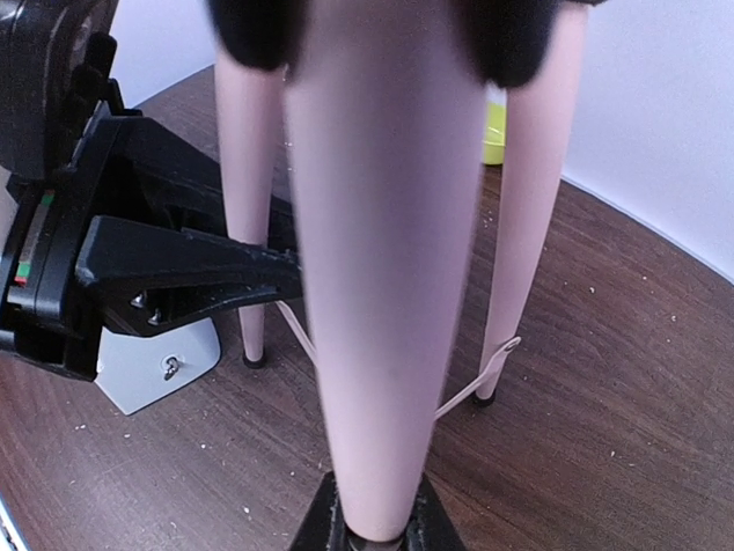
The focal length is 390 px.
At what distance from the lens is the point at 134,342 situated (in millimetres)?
241

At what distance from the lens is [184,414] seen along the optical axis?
286 mm

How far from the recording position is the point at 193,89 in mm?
605

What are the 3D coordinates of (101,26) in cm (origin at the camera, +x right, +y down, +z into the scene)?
(-6.4, -6.0, 6.6)

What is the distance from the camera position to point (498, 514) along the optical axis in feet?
0.804

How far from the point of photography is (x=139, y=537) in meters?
0.222

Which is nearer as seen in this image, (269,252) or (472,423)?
(269,252)

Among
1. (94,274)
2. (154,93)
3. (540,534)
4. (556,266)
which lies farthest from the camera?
(154,93)

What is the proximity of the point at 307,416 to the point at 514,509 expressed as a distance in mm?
177

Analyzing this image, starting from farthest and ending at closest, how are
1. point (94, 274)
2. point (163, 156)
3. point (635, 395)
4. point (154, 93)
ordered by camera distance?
point (154, 93) → point (635, 395) → point (163, 156) → point (94, 274)

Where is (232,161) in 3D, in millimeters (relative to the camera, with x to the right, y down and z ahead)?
(-41, -35, 112)

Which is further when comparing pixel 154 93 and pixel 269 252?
pixel 154 93

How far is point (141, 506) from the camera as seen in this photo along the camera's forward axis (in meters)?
0.237

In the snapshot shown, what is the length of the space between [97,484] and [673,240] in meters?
0.698

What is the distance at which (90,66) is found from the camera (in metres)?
0.070

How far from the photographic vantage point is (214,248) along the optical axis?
0.109m

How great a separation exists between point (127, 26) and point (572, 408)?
0.877 metres

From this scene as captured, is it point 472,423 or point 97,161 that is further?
point 472,423

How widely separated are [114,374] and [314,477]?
16.8 centimetres

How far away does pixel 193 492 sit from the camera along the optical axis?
249 millimetres

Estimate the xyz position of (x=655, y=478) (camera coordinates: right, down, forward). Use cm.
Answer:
(25.3, 17.9, 24.8)

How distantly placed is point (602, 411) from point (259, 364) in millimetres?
302

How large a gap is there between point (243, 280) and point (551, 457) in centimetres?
28.2
